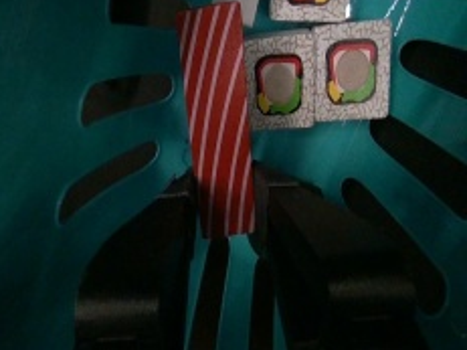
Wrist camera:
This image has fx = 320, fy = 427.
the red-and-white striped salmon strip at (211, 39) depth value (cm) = 12.0
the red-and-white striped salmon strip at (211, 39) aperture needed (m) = 0.023
